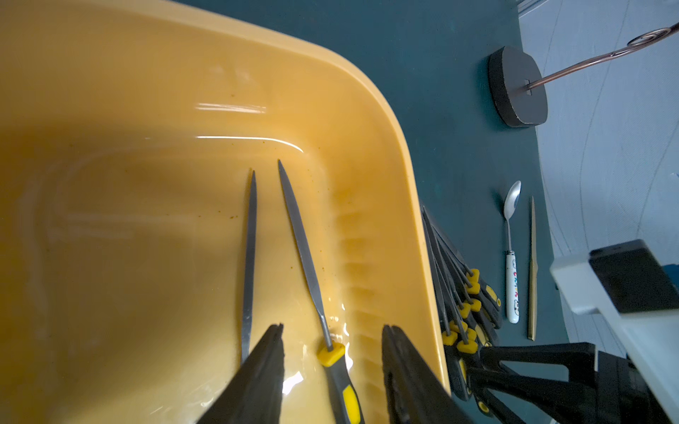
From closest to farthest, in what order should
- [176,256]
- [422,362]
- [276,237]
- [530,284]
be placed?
[422,362] < [176,256] < [276,237] < [530,284]

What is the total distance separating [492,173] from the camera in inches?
13.11

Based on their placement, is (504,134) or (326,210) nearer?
(326,210)

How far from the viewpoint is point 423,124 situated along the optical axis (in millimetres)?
250

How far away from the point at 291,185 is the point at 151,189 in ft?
0.231

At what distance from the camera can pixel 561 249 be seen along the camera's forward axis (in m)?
0.475

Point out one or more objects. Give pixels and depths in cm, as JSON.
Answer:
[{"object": "spoon", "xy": [512, 290], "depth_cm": 31.1}, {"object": "storage box", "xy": [366, 121], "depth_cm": 12.0}]

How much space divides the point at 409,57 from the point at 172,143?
0.778 ft

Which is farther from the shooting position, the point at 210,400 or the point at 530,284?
the point at 530,284

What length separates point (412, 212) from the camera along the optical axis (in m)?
0.117

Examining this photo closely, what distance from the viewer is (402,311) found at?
12.7 cm

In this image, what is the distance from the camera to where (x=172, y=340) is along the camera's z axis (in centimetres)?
10.9

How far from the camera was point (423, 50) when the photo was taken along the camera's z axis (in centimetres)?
26.7

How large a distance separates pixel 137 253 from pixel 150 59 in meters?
0.075

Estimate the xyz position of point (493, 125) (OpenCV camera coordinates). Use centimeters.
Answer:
(23.4, -11.2, 35.4)

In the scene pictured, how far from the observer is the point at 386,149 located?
0.122 metres

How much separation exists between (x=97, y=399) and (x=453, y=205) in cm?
29.4

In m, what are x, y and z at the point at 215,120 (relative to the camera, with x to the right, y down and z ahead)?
(-0.061, -0.040, 0.119)
